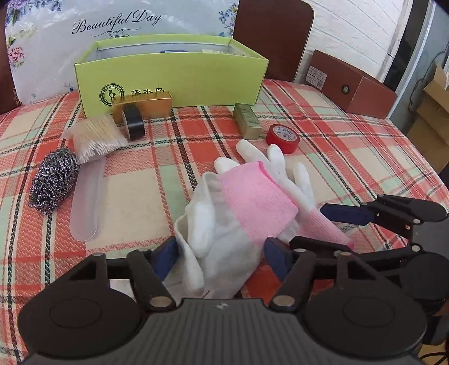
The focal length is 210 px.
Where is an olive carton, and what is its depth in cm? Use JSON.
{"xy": [247, 123], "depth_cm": 25.9}
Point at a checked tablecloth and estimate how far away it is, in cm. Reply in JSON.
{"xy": [157, 196], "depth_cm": 18.8}
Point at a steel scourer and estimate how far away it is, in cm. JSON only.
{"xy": [53, 180], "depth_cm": 14.1}
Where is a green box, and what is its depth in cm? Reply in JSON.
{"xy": [171, 81], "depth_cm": 25.2}
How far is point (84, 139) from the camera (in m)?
0.186
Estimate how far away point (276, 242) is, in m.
0.131
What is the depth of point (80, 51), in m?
0.259
